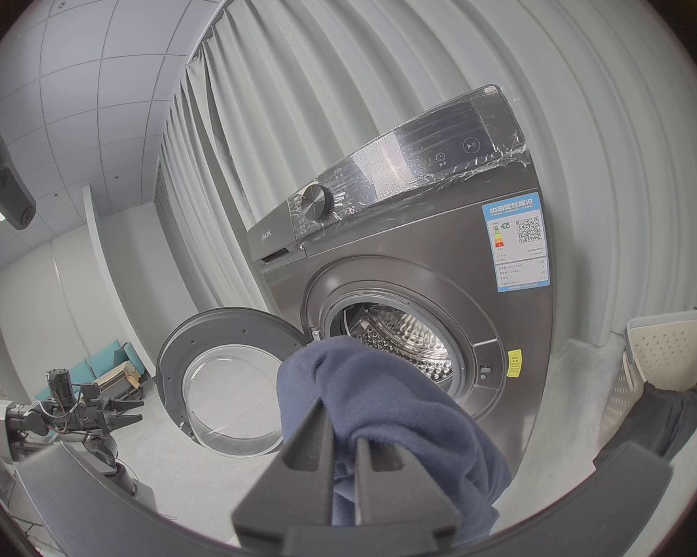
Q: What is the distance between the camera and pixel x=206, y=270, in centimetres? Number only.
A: 198.9
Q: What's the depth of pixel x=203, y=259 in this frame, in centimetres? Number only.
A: 190.5
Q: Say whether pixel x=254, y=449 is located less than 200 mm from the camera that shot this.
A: No
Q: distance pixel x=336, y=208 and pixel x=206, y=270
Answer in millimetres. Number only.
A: 2289
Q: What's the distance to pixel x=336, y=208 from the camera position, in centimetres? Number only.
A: 31.0
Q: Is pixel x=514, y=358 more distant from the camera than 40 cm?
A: No
